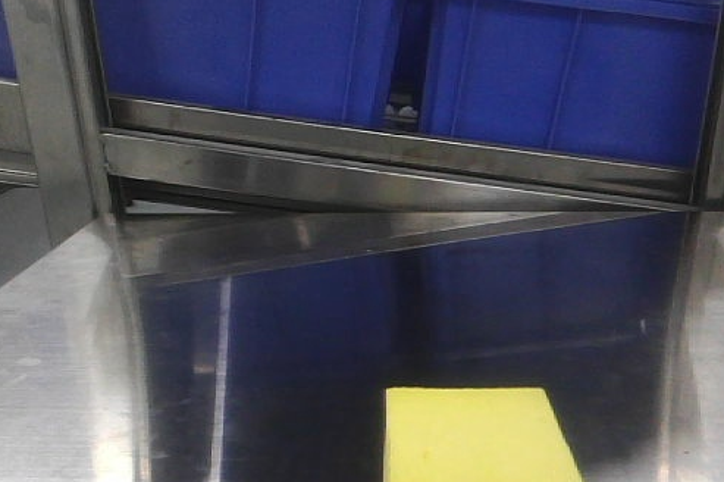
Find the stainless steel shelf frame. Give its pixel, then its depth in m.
(179, 193), 0.769 m
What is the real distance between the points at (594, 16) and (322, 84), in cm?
27.0
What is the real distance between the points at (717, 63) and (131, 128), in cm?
55.2
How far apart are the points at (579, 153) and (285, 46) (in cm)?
31.8
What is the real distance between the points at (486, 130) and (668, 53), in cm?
18.7
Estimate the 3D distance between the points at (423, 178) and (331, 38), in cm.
16.5
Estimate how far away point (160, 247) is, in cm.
71.7
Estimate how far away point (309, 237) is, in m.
0.71
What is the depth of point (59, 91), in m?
0.66
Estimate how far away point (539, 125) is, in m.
0.74
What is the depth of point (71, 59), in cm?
65.0
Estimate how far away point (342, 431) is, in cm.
34.6
